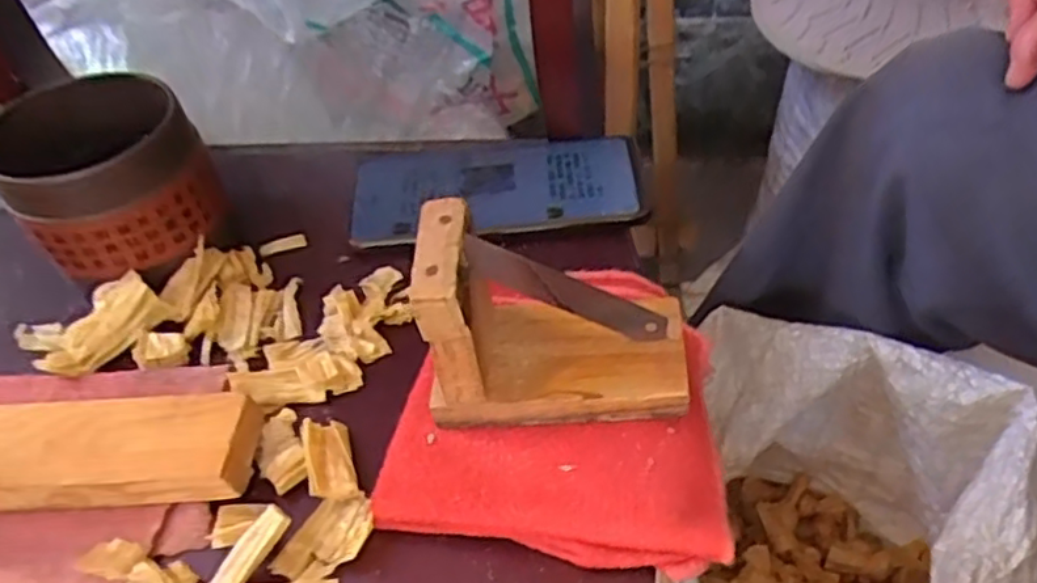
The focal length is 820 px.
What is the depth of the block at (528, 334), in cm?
34.7
